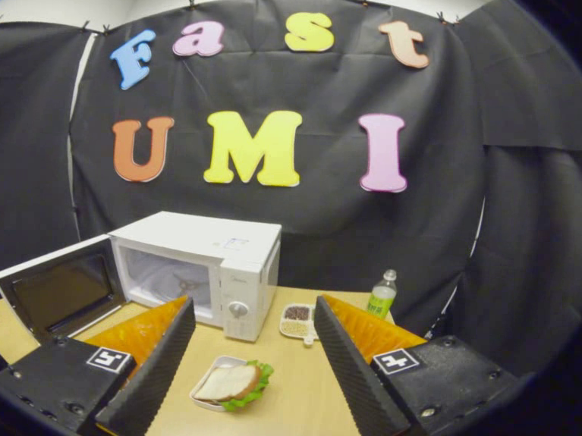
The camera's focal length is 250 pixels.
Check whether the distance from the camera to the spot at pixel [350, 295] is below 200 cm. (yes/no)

yes

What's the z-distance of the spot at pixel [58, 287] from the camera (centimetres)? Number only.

33.4

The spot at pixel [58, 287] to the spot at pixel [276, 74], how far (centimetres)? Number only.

101.1

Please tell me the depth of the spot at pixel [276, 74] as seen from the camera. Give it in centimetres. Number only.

74.7

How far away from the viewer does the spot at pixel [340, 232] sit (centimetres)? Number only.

84.4

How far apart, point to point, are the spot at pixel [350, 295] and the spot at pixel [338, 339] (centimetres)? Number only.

72.0

